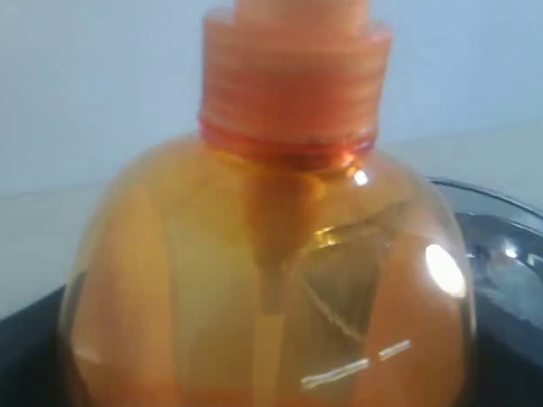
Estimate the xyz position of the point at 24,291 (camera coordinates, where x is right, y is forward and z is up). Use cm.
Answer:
(-22.3, 39.8, -8.0)

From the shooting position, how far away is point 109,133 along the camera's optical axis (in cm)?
53.2

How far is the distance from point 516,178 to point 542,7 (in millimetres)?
254

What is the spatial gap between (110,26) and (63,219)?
22.5 centimetres

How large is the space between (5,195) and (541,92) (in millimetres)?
775

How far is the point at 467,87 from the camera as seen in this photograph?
62.8cm

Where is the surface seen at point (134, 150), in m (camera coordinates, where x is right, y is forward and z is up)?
(-0.176, 0.552, 0.069)

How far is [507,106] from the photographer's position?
0.664m

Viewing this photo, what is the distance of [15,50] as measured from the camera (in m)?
0.460

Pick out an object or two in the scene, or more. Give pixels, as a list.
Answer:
- bottle [271, 281]

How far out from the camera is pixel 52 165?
0.536 meters

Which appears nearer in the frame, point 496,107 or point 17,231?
point 17,231

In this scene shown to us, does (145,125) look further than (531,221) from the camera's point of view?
Yes

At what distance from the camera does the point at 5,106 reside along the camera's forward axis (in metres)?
0.487

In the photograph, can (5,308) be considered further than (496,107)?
No

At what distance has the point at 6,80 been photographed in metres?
0.473

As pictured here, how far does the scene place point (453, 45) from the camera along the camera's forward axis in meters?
0.589

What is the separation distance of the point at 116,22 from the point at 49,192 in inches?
9.10
